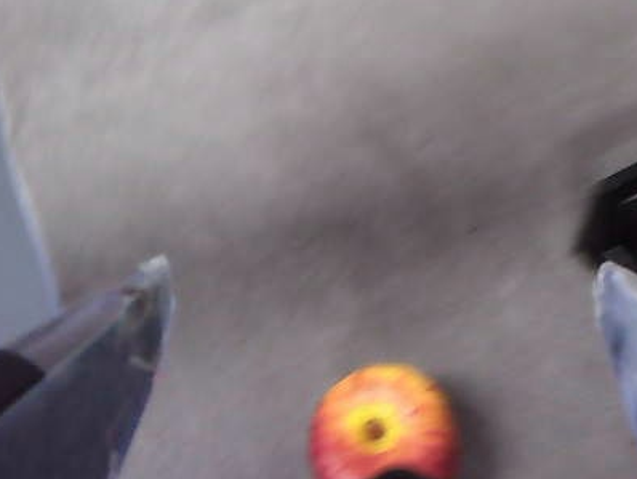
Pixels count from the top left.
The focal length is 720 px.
how far in front of the tool tip is the apple, along the approach
Options: 14 cm | 7 cm | 4 cm

14 cm

What left-right and up-down translation of the end effector aligns it with the apple, leaving depth alone?
Options: left by 0 cm, down by 16 cm | left by 0 cm, up by 16 cm

left by 0 cm, down by 16 cm

